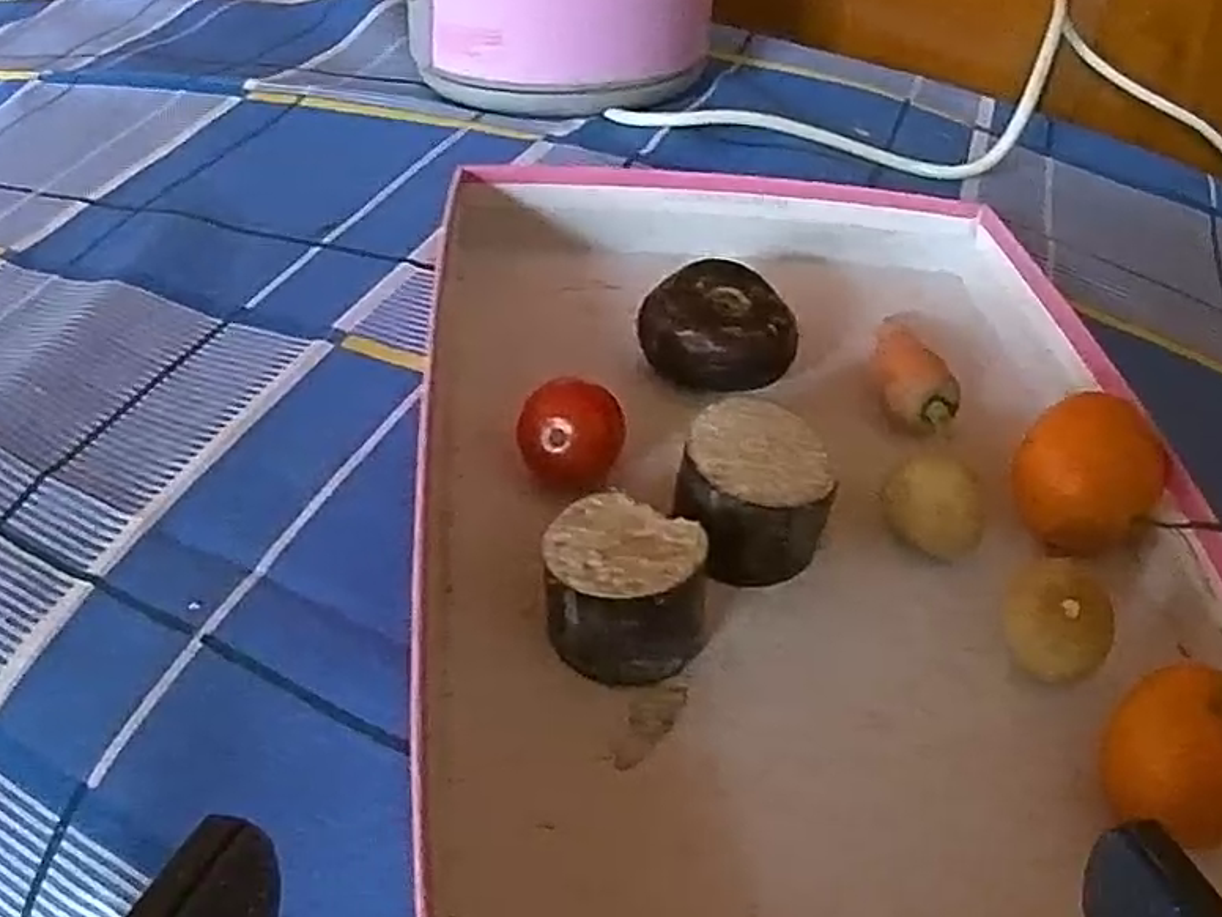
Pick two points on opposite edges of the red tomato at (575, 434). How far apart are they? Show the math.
Real size: about 2.5 cm
Edge pixels: (517, 434), (624, 434)
Size in pixels = 624 - 517 = 107 px
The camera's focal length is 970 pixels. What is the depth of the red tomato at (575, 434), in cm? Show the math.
Depth = focal length * real size / size in pixels = 970 * 2.5 / 107 = 22.7 cm
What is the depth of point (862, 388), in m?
0.273
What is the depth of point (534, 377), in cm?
25.6
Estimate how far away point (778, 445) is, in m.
0.212
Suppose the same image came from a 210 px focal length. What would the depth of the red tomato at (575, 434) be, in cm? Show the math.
Depth = focal length * real size / size in pixels = 210 * 2.5 / 107 = 4.9 cm
